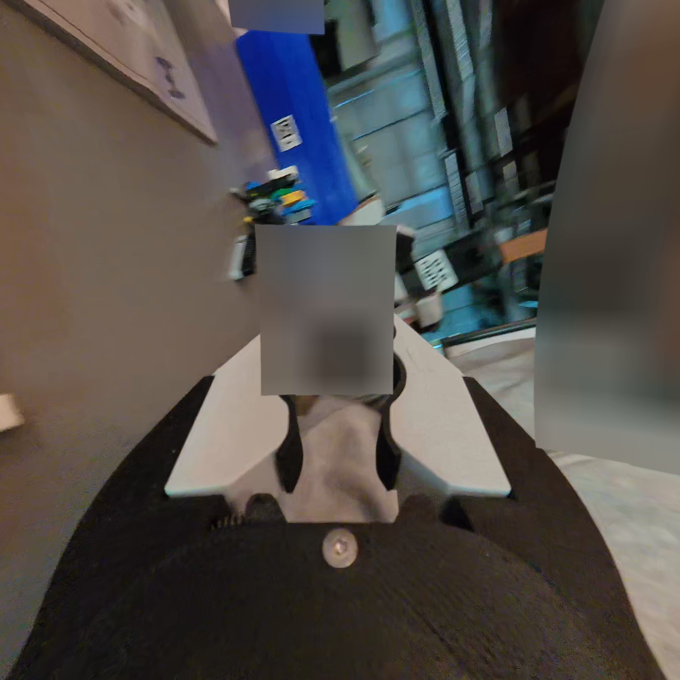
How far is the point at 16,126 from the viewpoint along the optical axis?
0.342 ft

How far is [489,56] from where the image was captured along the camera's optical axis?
376.0 centimetres

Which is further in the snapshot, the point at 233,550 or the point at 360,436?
the point at 360,436

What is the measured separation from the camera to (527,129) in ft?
12.372

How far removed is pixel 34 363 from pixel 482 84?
216.69 inches

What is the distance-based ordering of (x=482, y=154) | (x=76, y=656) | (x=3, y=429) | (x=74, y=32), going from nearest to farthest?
(x=76, y=656) < (x=3, y=429) < (x=74, y=32) < (x=482, y=154)

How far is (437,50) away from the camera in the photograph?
4953mm

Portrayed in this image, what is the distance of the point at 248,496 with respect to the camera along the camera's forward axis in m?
0.064

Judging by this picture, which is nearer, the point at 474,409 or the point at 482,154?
the point at 474,409

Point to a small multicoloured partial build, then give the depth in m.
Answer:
(276,199), 0.272 m

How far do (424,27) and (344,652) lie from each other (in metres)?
7.220

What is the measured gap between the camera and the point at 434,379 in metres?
0.091

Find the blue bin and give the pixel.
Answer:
[296,117]

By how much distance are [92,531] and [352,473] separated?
0.502ft

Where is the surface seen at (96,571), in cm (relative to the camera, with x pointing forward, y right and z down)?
(5.1, -4.1, 3.9)

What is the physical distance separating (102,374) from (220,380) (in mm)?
50

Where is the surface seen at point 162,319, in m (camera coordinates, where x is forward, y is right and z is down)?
(0.143, -0.082, -0.009)

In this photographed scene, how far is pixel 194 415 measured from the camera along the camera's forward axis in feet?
0.261

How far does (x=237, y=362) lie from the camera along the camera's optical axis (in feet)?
0.324
